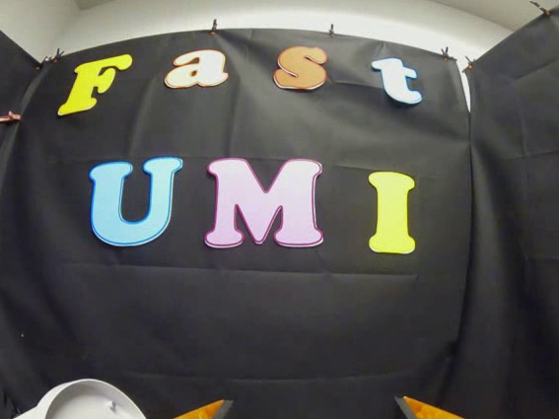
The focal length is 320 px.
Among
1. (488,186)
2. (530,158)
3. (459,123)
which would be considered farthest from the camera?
(459,123)

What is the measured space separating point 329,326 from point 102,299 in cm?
72.8

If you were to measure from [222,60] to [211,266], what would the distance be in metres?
0.882

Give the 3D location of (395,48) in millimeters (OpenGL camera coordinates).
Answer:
(470, 853, -1168)

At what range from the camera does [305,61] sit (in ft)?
3.623

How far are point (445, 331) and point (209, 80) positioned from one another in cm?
131.1

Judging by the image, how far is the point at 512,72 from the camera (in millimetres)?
859

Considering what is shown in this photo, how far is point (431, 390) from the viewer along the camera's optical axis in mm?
832

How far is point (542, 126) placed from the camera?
0.726m

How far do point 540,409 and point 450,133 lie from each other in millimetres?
1151

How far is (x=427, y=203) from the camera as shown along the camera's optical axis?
0.974 metres

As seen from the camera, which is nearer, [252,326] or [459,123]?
[252,326]

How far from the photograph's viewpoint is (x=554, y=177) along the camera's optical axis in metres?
0.675

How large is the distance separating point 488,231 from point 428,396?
0.706 m

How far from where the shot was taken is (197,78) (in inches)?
41.97

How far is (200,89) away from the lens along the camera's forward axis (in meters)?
1.054

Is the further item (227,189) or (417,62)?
(417,62)

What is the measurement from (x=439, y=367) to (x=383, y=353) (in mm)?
239

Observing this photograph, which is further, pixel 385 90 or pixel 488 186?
pixel 385 90

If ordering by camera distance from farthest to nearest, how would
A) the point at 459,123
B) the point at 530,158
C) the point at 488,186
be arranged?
the point at 459,123 → the point at 488,186 → the point at 530,158

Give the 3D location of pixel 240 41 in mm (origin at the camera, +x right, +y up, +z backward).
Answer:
(-184, 808, -1127)

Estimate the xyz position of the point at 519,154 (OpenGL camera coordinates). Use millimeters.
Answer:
(773, 258, -821)

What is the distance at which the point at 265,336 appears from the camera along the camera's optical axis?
2.822ft
